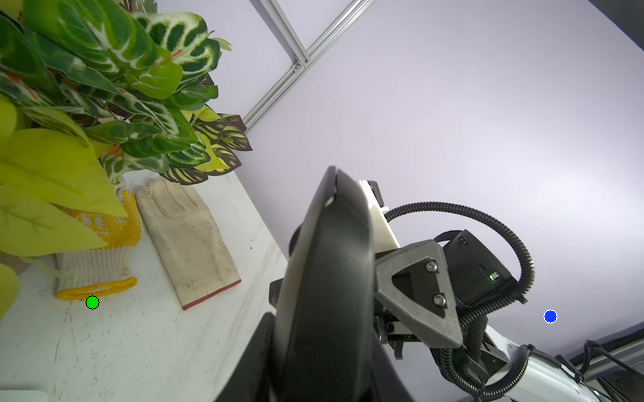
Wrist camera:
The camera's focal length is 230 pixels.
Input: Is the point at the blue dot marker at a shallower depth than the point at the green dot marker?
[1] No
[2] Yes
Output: [1] No
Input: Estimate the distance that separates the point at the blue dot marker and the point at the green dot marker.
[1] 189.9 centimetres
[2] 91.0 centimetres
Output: [2] 91.0 centimetres
